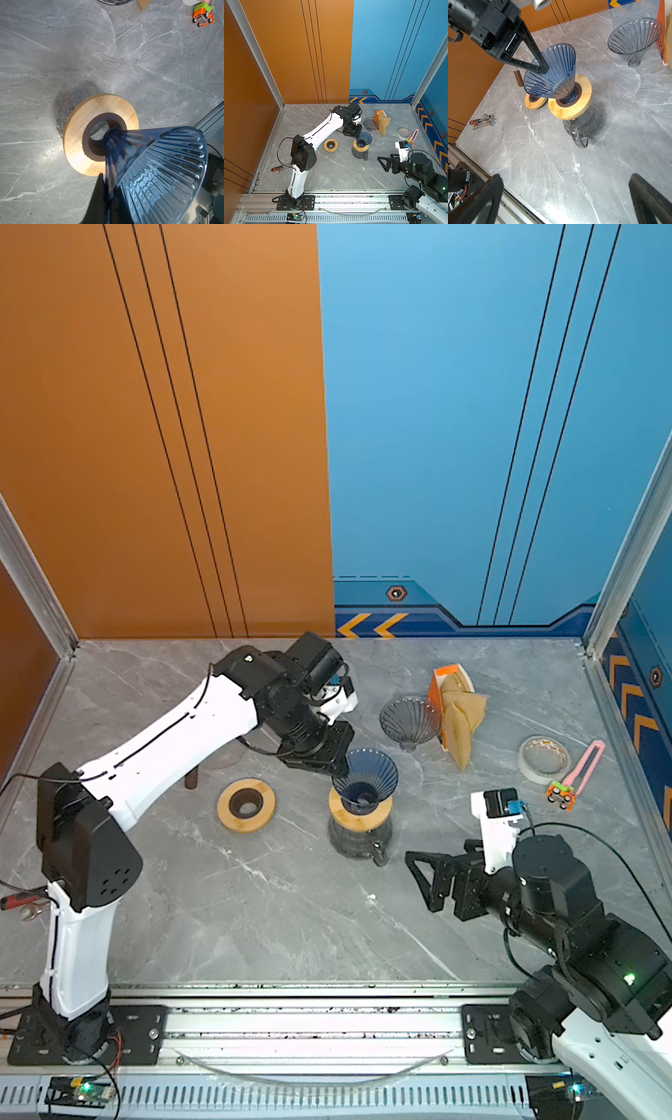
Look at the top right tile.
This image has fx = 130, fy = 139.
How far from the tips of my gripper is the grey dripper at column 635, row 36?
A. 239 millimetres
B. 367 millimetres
B.
